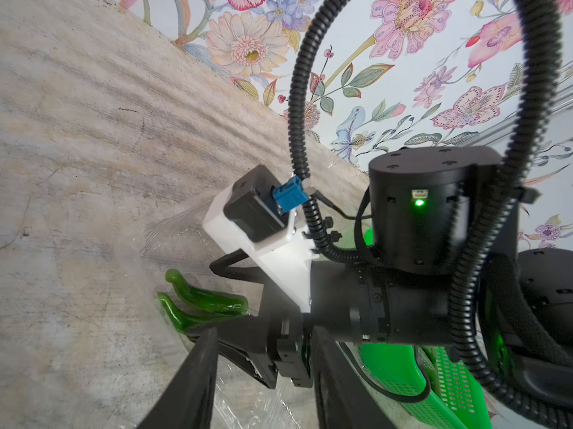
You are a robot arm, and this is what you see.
I need to line up with the slim green pepper at <213, 302>. How far sideways in mm? A rough figure will do. Reply in plain English. -> The sideways correction needed to align the end effector with the slim green pepper at <213, 302> is 50 mm left.
How far ahead of your fingertips is the slim green pepper at <213, 302>, counting only the way the gripper faces in mm? A rough figure will do. Reply in plain English. -> For the fingertips to be even with the slim green pepper at <213, 302>, the arm must advance 102 mm.
